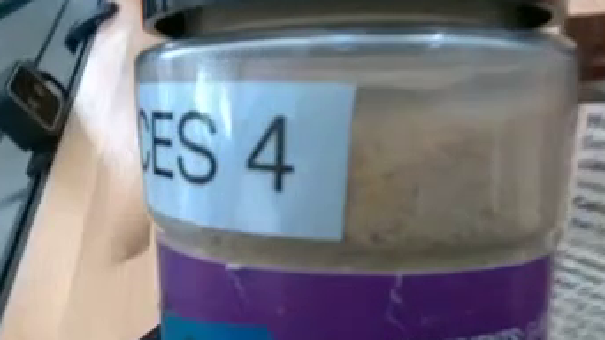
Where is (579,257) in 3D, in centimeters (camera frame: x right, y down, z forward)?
(8.9, 2.9, 19.0)

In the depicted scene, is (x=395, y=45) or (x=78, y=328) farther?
(x=78, y=328)

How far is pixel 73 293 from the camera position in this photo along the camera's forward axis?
28.3 centimetres

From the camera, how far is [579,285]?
182 mm

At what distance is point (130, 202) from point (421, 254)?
0.975 feet

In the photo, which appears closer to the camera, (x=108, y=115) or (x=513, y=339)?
(x=513, y=339)

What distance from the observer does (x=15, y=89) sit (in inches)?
15.01

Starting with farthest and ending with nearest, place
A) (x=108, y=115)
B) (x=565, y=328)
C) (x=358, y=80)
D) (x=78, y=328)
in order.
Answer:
(x=108, y=115), (x=78, y=328), (x=565, y=328), (x=358, y=80)

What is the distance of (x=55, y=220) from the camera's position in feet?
1.12

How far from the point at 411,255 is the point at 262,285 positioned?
0.01 metres

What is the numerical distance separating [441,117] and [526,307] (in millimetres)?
20

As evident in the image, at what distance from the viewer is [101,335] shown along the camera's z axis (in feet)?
0.83

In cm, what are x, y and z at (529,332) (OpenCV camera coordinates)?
(2.1, 1.5, 5.4)

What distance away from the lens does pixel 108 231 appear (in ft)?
1.02

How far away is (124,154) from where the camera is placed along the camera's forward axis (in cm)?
36.7

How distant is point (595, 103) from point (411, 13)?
0.21 meters

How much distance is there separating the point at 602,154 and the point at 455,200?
193 mm

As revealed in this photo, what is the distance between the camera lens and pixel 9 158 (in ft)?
8.70

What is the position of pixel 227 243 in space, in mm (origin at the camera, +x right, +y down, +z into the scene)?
(-7, 7, 51)

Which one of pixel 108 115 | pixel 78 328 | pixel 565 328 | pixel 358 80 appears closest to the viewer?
pixel 358 80

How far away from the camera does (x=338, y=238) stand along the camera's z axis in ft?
0.16
